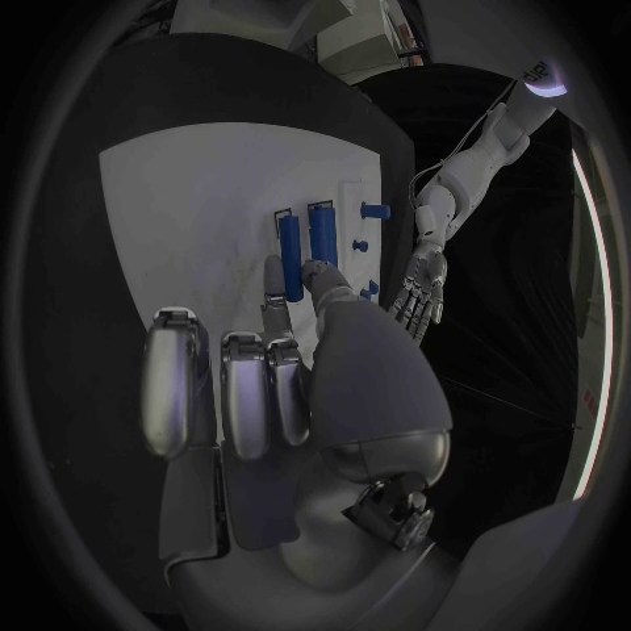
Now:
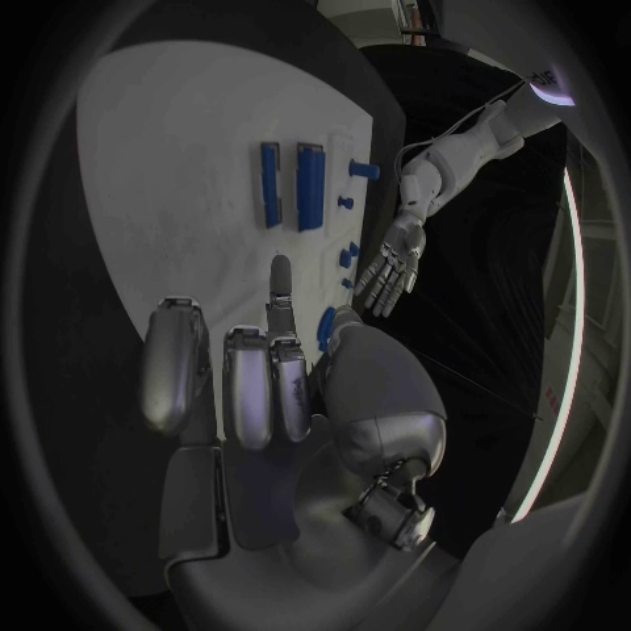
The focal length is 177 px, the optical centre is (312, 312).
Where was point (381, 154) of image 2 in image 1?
[392, 190]
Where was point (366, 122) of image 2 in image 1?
[373, 162]
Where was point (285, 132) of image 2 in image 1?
[296, 194]
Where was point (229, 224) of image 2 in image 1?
[251, 288]
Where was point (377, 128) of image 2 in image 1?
[386, 164]
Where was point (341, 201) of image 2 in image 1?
[355, 245]
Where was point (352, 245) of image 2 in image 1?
[372, 283]
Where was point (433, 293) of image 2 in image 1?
[460, 316]
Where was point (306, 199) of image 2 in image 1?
[320, 255]
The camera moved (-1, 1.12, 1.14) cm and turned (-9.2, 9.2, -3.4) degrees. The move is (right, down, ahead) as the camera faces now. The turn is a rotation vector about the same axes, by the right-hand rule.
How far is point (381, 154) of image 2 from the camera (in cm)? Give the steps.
Same point in image 1: (392, 190)
Lens distortion: too large to triangulate
Depth ~ 34.0 cm
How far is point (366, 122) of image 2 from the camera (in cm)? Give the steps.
Same point in image 1: (373, 162)
Lens distortion: too large to triangulate
Depth ~ 23.5 cm
